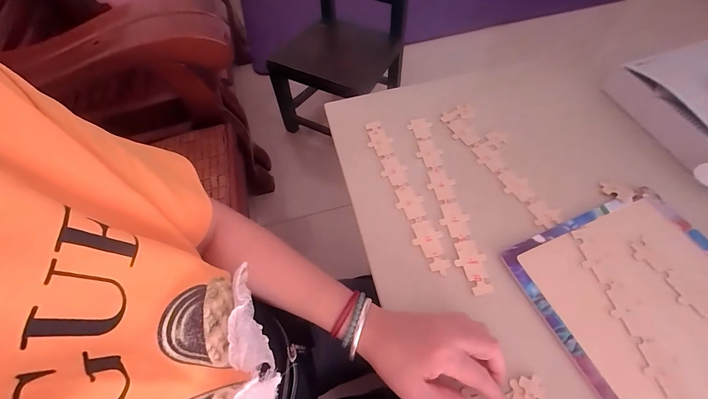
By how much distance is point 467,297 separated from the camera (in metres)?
0.358

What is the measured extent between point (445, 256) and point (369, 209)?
11.1 cm

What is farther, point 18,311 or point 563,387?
point 563,387

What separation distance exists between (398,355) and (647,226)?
0.339 meters

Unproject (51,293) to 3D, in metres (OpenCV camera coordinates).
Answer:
(-0.150, 0.047, 0.160)

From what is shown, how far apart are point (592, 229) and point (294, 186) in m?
1.408

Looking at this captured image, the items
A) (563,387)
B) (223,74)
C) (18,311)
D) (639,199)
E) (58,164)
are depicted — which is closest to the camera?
(18,311)

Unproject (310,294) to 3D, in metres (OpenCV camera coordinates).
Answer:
(-0.043, 0.095, 0.322)

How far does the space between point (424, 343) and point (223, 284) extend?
0.585 ft

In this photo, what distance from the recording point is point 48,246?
161 millimetres

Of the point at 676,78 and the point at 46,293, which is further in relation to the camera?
the point at 676,78

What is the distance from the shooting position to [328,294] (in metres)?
0.322

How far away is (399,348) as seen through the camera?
0.936ft

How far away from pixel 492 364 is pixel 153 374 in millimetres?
264

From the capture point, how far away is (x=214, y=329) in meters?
0.226

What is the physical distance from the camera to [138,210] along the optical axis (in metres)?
0.231

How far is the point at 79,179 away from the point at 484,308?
0.367 meters

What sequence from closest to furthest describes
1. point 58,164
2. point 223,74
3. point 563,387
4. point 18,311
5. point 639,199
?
point 18,311 < point 58,164 < point 563,387 < point 639,199 < point 223,74

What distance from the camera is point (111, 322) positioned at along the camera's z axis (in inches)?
7.22

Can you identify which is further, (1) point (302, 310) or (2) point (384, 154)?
(2) point (384, 154)

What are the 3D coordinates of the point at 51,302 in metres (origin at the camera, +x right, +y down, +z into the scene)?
(-0.150, 0.051, 0.160)

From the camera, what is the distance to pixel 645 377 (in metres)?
0.305

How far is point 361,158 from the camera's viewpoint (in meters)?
0.467
